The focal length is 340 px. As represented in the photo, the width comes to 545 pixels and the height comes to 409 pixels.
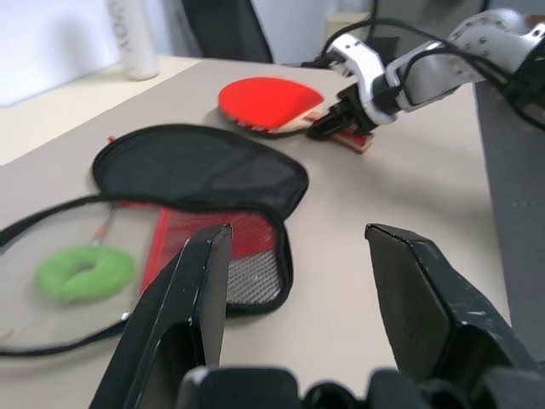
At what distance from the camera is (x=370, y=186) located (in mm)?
399

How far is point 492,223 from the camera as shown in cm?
34.1

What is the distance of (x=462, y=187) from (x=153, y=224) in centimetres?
35.0

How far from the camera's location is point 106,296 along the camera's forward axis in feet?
0.91

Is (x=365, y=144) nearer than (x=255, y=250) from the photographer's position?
No

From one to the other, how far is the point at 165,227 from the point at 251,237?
3.57 inches

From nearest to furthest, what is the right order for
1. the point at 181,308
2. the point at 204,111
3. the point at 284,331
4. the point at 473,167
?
the point at 181,308
the point at 284,331
the point at 473,167
the point at 204,111

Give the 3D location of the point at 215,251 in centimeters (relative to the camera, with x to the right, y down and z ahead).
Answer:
(-1.3, 1.0, 7.8)

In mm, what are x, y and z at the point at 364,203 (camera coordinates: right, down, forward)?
(102, -4, 375)

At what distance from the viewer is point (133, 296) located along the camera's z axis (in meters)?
0.28

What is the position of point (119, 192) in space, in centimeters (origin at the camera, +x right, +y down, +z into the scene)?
(-17.7, -1.7, 39.0)

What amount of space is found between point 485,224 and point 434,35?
0.20 metres

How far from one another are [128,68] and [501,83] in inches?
29.35

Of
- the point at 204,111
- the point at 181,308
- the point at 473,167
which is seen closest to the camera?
the point at 181,308

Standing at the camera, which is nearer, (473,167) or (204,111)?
(473,167)

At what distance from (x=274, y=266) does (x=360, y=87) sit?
0.24 metres

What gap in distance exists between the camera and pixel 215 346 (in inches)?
2.85

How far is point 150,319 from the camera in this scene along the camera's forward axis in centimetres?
6.1

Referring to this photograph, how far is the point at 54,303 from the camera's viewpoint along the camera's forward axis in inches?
10.86

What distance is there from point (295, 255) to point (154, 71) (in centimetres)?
66.7

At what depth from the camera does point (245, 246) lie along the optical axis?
12.63 inches

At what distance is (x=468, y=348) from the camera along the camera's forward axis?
63 millimetres

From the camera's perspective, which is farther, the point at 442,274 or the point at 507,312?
the point at 507,312
